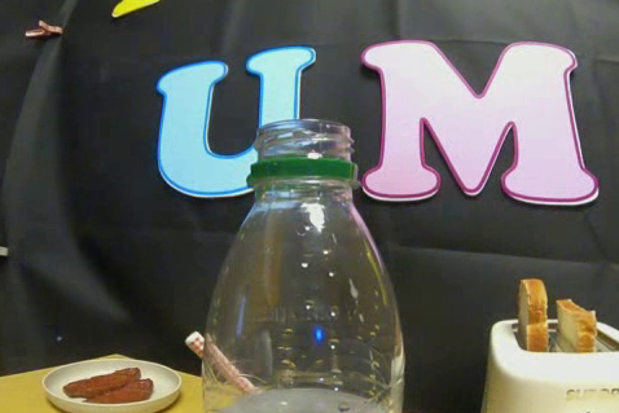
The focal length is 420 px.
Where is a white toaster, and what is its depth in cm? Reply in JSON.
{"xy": [570, 403], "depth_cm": 18.9}
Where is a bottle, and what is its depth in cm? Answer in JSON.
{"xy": [304, 351], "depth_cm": 10.0}
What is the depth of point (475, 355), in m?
0.521
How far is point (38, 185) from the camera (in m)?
0.863
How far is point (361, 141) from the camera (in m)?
0.581
